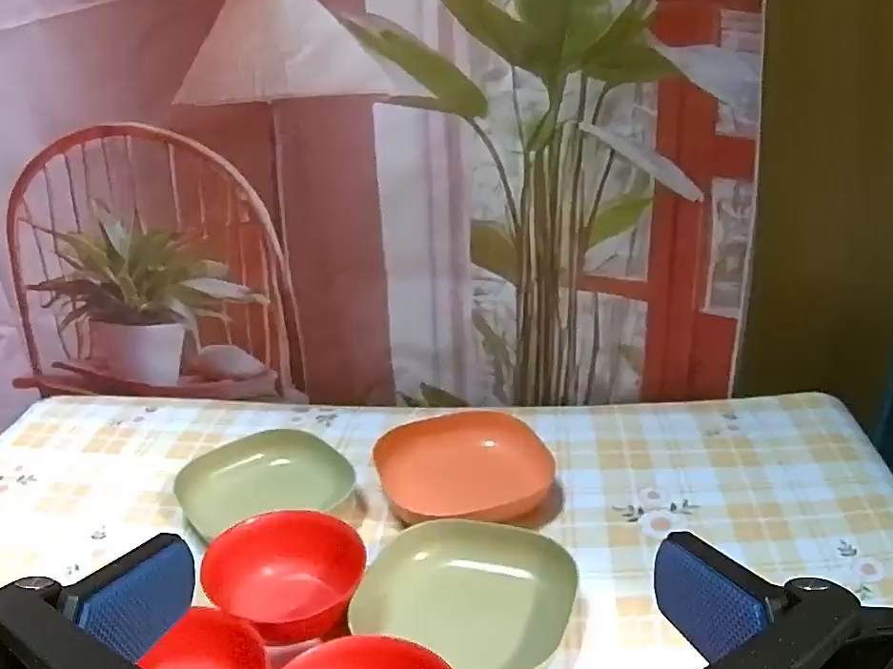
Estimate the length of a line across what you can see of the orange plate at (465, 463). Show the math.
Actual span: about 15.4 cm
Opposite edges: (376, 466), (555, 464)
Span in pixels = sqrt((555 - 376)^2 + (466 - 464)^2) = 179 px
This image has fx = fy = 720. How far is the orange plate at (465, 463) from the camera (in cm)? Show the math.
Depth = focal length * actual span / span in pixels = 720 * 15.4 / 179 = 61.9 cm
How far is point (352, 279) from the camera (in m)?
0.78
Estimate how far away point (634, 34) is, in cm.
60.3
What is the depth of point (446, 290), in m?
0.76
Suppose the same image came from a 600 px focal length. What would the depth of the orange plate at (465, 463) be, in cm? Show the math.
Depth = focal length * actual span / span in pixels = 600 * 15.4 / 179 = 51.6 cm
